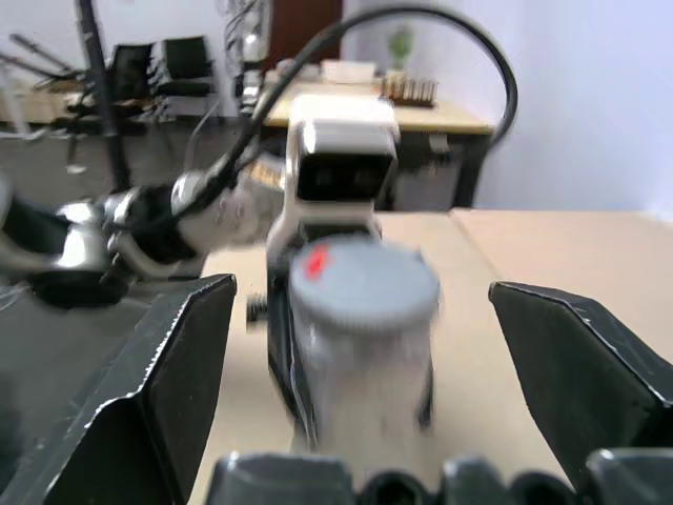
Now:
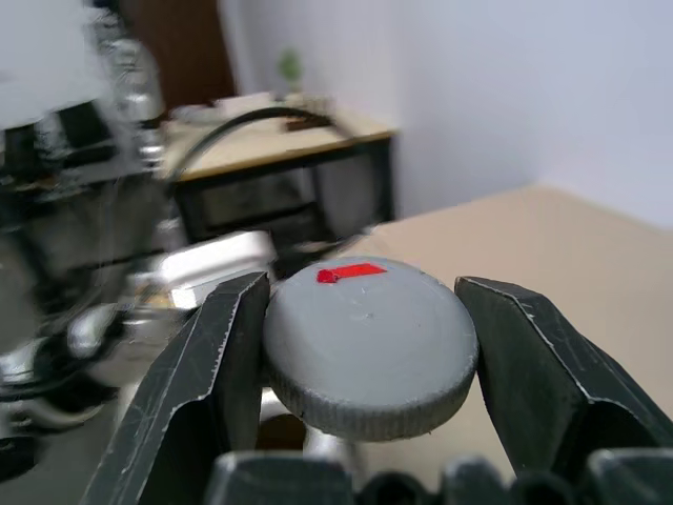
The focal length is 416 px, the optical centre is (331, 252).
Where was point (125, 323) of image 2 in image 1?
[215, 197]
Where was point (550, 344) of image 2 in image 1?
on the gripper
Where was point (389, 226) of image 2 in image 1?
[465, 212]
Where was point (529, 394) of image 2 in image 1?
on the gripper
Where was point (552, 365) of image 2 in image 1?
on the gripper
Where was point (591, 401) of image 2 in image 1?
on the gripper
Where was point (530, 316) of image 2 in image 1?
on the gripper
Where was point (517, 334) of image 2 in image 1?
on the gripper
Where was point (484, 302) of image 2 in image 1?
on the gripper
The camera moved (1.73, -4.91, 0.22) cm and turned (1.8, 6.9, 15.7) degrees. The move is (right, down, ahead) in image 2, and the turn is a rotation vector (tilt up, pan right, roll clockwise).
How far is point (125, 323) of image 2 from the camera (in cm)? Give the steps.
Same point in image 1: (215, 197)
Lens distortion: small
Without the rotation = (215, 197) rotated by (-1.8, -6.9, -15.7) degrees = (150, 250)
Shift in y = 250 − 323 = -73 px
Pixels from centre = 250 − 252 = -2 px
Depth = (focal length × move down − pixels from centre × move ahead) / shift = (416 × (-4.91) − (-2) × 0.22) / (-73) = (-2042.56 − (-0.44)) / (-73) = -2042.12 / (-73) = 28.0 cm
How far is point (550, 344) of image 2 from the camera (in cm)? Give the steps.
Same point in image 1: it moves with the camera, so can't triangulate
Depth by eye ≈ 6.6 cm
